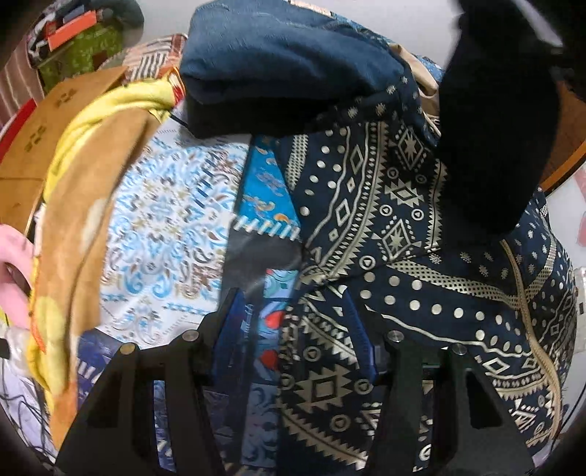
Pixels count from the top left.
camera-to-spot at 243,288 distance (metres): 0.177
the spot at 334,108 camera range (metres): 0.204
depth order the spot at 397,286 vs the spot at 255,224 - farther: spot at 255,224
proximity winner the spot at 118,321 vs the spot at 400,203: spot at 118,321
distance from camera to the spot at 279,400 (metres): 0.117
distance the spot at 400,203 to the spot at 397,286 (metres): 0.081
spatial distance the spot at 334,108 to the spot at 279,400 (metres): 0.258
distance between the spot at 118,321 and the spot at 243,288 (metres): 0.116
